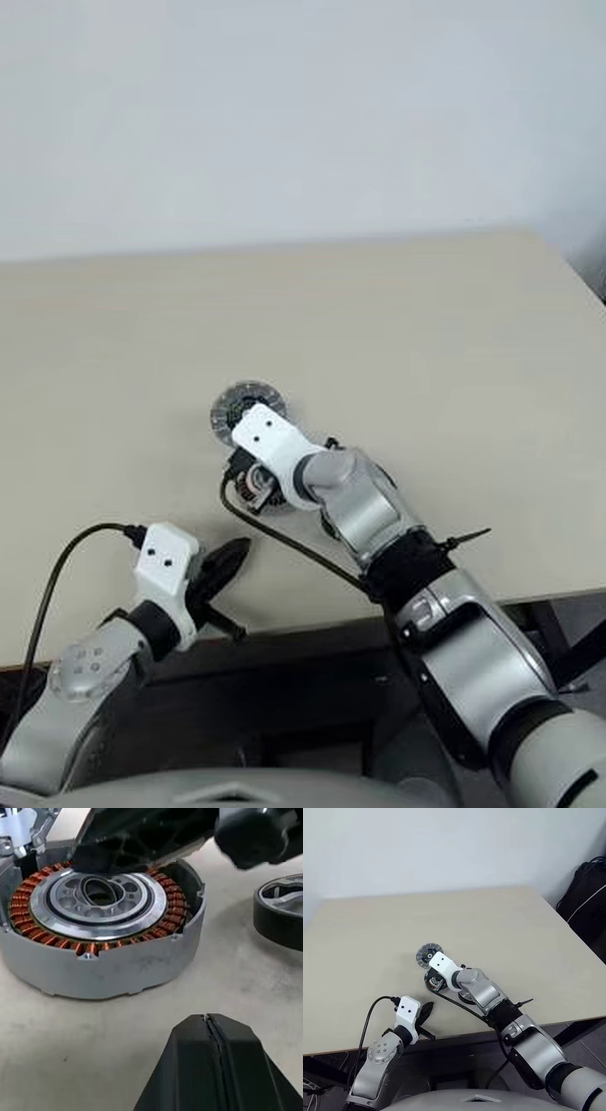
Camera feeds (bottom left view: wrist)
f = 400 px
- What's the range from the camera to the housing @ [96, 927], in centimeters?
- The camera is 16.2cm from the housing @ [96, 927].
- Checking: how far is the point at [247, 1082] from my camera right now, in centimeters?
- About 6.5cm.
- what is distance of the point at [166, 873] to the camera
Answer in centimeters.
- Estimated at 20.2cm.
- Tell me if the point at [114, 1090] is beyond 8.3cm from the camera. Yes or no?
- yes
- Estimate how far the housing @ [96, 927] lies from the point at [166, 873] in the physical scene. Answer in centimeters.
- 5.7cm or so.
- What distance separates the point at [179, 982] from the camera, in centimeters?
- 17.5cm, roughly.
